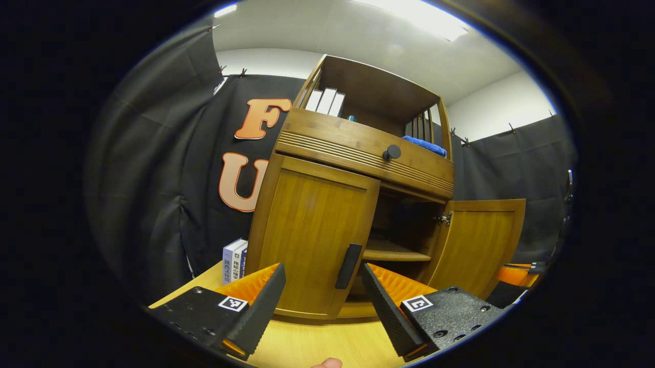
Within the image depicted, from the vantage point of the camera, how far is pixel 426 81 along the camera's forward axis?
1.330 metres

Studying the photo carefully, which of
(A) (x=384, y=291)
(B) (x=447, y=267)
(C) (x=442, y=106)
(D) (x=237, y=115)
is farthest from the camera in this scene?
(D) (x=237, y=115)

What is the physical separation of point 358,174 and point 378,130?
0.481ft

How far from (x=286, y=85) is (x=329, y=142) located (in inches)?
28.34

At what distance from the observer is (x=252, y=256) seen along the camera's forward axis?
313 mm

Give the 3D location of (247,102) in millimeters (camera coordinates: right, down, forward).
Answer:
(-425, -514, 702)

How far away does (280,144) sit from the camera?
342 mm

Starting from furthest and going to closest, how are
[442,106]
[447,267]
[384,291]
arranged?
[442,106] → [447,267] → [384,291]

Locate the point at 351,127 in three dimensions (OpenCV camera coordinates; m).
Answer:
(0.064, -0.167, 0.378)

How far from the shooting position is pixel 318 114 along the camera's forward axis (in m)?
0.370

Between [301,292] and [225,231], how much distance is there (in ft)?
1.720

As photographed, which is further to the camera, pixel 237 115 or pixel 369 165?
pixel 237 115

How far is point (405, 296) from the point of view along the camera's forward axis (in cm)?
8.0

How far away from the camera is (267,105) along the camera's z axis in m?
0.710

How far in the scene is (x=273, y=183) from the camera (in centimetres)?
33.8

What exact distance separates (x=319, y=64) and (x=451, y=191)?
69.4 centimetres

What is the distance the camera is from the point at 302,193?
0.346m

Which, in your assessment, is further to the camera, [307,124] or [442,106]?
[442,106]

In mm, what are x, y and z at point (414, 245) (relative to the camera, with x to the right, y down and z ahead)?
(317, 237, 490)

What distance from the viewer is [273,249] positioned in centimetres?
32.8

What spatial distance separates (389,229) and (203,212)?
0.889 metres

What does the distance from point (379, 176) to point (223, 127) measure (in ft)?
2.565

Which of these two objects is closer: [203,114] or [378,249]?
[378,249]
